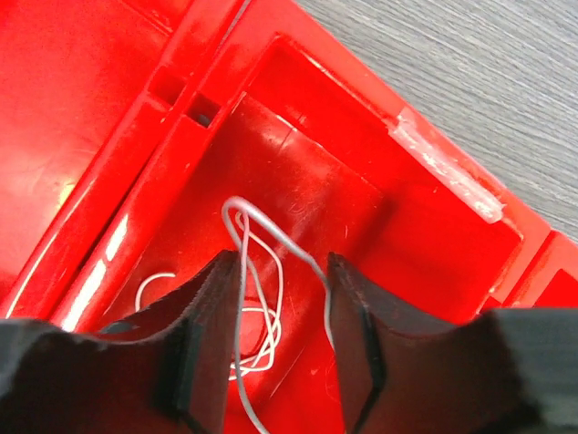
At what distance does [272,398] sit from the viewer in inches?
7.58

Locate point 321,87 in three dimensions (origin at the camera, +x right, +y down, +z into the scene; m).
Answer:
(0.009, -0.037, 0.103)

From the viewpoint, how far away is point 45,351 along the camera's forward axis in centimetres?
3.6

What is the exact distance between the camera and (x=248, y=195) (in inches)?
6.72

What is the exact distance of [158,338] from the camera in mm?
63

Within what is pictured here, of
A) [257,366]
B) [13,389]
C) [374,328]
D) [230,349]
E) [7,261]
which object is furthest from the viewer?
[257,366]

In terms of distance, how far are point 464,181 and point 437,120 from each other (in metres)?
0.097

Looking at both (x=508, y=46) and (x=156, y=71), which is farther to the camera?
(x=508, y=46)

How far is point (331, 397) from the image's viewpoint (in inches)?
6.32

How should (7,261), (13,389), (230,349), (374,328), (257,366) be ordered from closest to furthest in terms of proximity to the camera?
(13,389), (374,328), (230,349), (7,261), (257,366)

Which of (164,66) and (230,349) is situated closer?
(164,66)

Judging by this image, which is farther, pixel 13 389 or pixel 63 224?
pixel 63 224

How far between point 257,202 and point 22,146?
0.101 meters

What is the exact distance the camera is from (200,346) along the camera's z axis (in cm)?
8.3

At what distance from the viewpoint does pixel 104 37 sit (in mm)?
147

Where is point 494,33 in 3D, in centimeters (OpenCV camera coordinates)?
(10.9, -9.7, 18.7)

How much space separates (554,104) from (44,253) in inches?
9.99

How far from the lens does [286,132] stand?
0.169 m

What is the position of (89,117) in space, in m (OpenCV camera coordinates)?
(-0.084, -0.042, 0.151)

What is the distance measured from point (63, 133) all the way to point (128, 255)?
0.092m

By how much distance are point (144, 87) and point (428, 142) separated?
0.077 metres

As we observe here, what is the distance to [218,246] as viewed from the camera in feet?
0.565

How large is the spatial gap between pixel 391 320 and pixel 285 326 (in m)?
0.116
